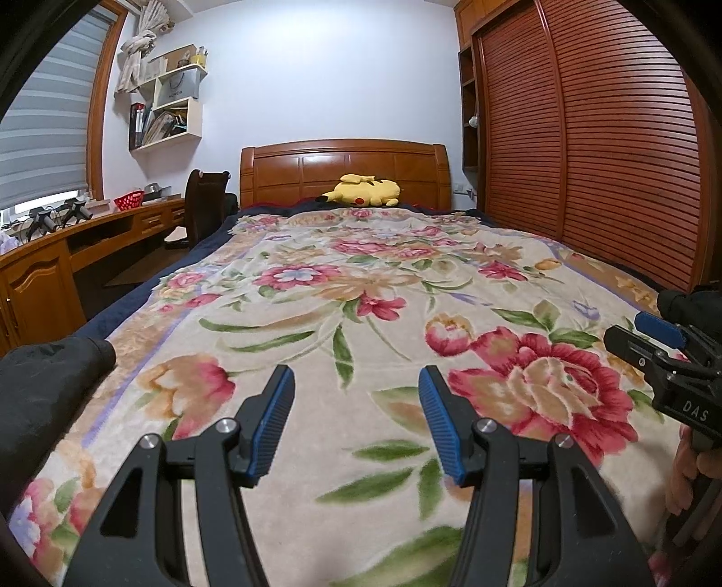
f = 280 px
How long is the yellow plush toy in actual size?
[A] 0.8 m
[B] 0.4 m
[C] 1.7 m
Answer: [B]
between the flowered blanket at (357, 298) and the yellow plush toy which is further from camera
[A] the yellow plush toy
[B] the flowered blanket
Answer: [A]
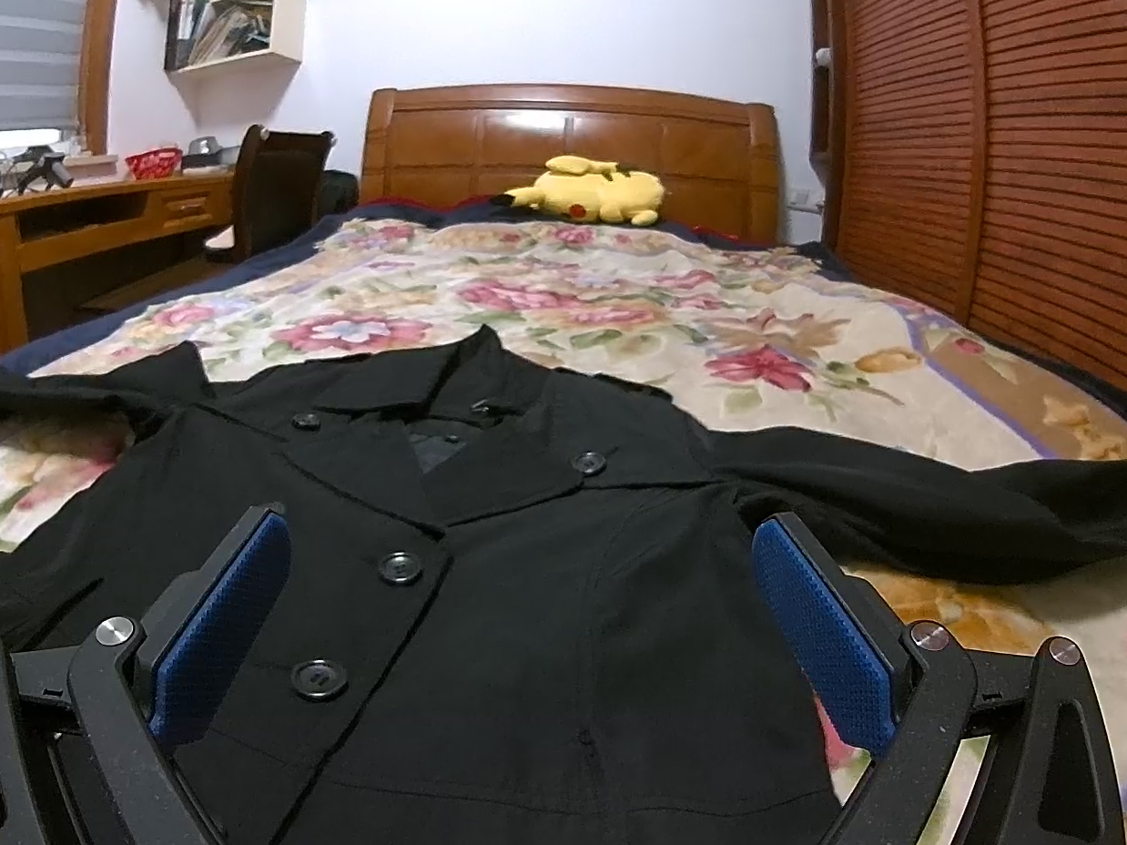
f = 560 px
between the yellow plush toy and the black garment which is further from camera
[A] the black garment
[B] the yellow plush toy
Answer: [B]
